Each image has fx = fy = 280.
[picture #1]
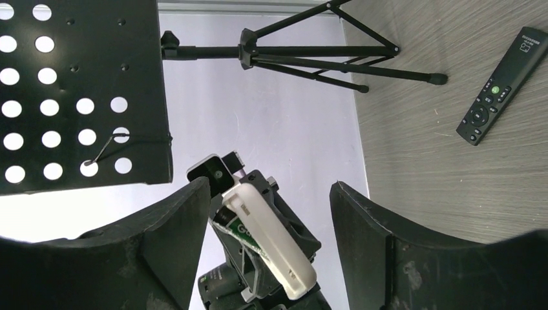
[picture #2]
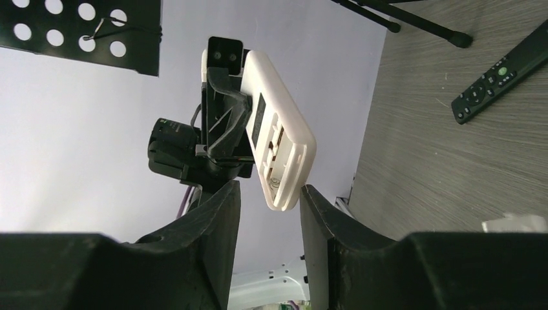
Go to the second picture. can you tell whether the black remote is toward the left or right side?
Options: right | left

right

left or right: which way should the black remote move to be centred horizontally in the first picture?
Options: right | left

left

